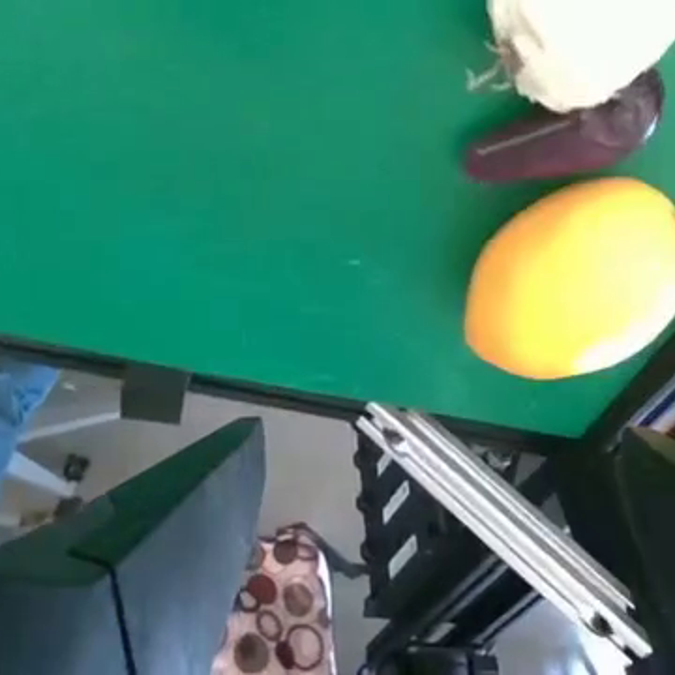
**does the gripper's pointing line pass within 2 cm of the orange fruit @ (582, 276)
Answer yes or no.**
No

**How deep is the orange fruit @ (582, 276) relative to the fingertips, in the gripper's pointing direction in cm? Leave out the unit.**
7.8

